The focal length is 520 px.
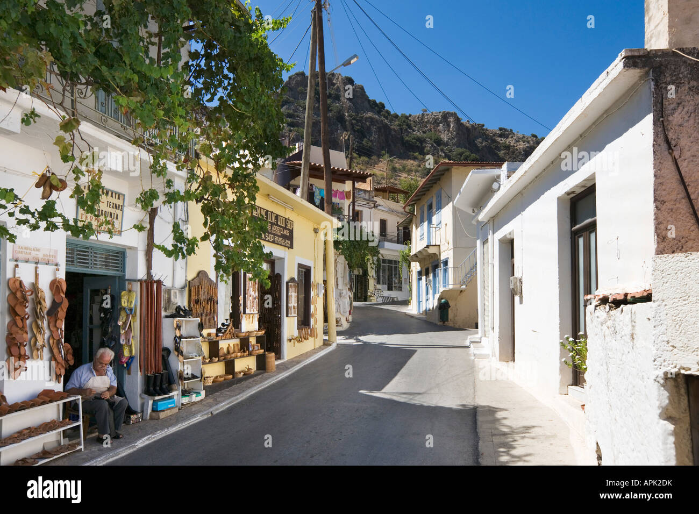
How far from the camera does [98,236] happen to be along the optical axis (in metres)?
6.84

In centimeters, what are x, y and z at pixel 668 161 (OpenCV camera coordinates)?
(269, -81, 442)

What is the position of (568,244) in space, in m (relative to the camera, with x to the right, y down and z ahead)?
(3.08, -0.18, 7.38)

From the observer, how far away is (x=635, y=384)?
3355 mm

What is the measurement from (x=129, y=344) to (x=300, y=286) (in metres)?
8.77

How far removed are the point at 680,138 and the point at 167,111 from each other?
4.51m

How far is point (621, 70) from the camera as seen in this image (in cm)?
461

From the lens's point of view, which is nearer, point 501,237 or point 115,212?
point 115,212

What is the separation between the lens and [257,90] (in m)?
5.99

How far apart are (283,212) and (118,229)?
6.96 m

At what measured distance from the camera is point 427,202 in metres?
30.2

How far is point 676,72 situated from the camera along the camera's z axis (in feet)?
14.8

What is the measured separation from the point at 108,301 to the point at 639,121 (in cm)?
691

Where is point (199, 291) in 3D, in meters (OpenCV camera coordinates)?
(-2.61, 0.60, 9.13)

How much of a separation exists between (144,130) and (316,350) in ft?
40.0

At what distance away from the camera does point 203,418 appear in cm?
763

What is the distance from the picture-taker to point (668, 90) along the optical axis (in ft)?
14.8

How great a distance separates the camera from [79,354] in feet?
27.3

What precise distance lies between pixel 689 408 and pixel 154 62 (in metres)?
4.59
